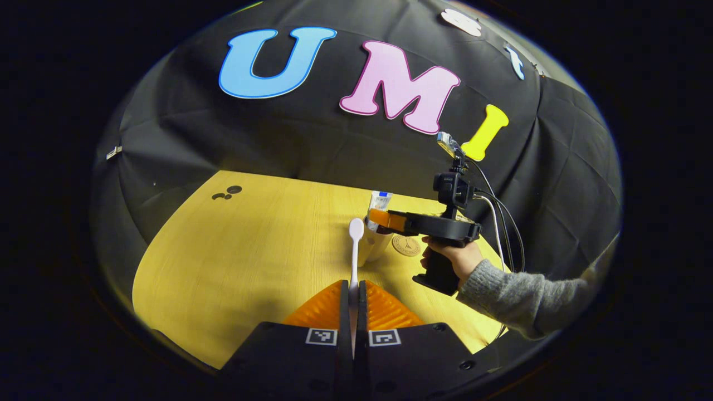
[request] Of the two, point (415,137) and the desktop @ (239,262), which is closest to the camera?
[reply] The nearer one is the desktop @ (239,262).
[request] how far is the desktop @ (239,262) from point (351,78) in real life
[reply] approx 22.9 inches
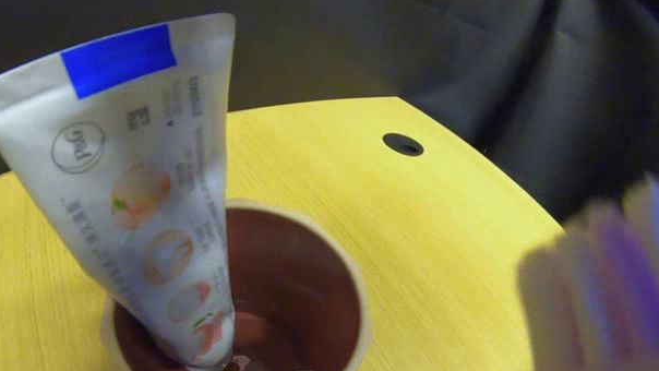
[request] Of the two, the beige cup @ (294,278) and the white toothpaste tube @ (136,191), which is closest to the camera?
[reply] The nearer one is the white toothpaste tube.
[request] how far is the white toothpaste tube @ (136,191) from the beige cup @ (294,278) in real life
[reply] approx 4.0 inches
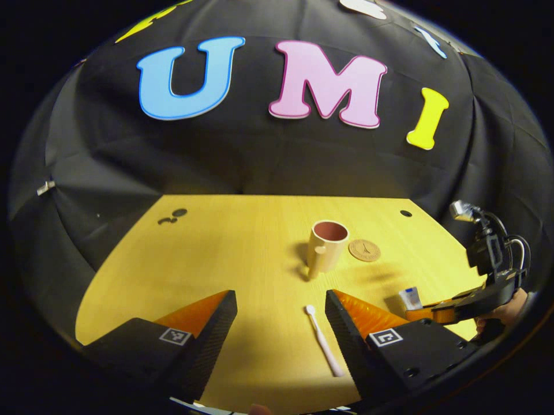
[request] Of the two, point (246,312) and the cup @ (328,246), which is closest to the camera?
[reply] The nearer one is point (246,312).
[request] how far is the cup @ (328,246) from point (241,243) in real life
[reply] approx 8.4 inches
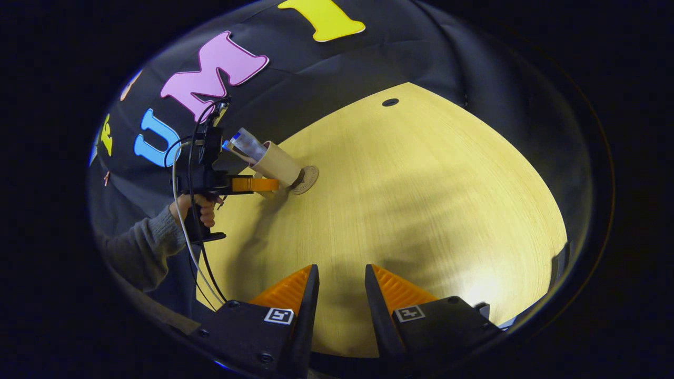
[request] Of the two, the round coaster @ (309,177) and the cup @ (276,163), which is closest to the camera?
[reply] The nearer one is the cup.
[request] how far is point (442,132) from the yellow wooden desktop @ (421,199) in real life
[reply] approx 7.0 inches
